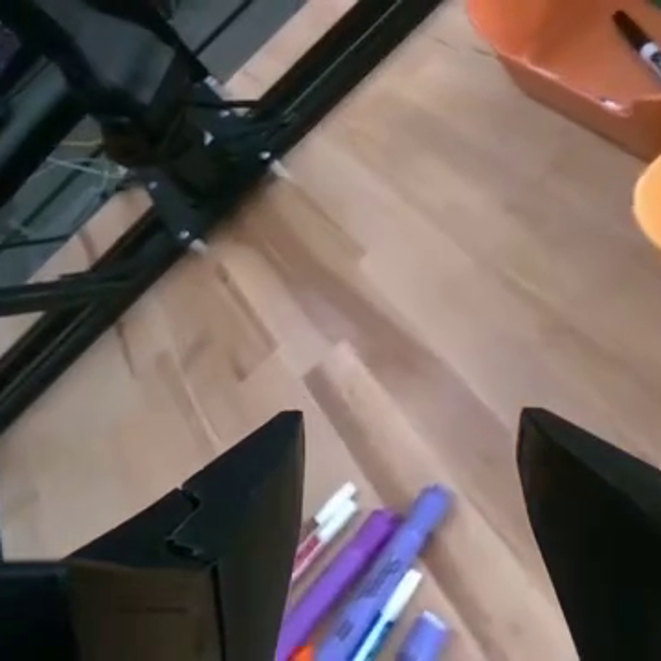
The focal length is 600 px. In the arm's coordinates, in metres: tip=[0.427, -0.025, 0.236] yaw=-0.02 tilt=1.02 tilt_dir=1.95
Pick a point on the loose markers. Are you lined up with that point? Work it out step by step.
Loose markers: pixel (408, 538)
Where the gripper would land if it went straight down: (649, 594)
Offset right in the picture ≈ -0.118 m
Offset up in the picture ≈ 0.035 m
Picture right, in the arm's axes = (cos(yaw), sin(yaw)) = (cos(-0.02), sin(-0.02)) = (1.000, -0.020)
Picture up, in the arm's axes = (-sin(yaw), cos(yaw)) = (0.020, 1.000)
Move = offset right · picture right + offset up · picture up = -0.118 · (1.000, -0.020) + 0.035 · (0.020, 1.000) = (-0.117, 0.037) m
Goal = tip + move = (0.427, -0.025) + (-0.117, 0.037) = (0.310, 0.012) m
Distance to move = √((-0.117)² + 0.037²) = 0.123 m
Lined up (within 0.02 m)? 0.123 ≥ 0.02, so no
